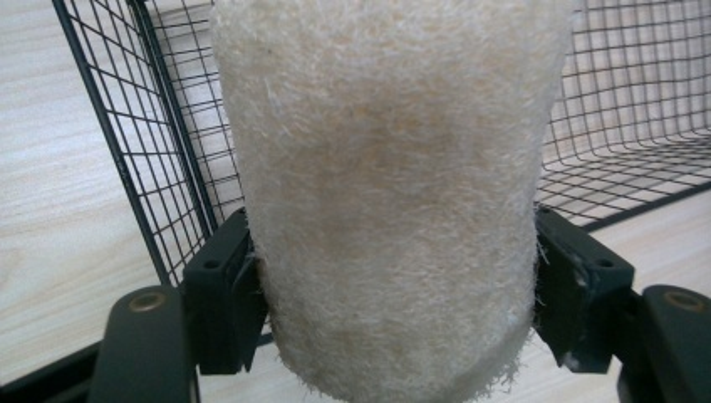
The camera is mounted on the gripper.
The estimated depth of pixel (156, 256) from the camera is 0.11 metres.
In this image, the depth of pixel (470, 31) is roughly 0.05 metres.
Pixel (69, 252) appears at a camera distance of 0.18 metres.
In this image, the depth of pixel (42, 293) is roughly 0.18 metres.
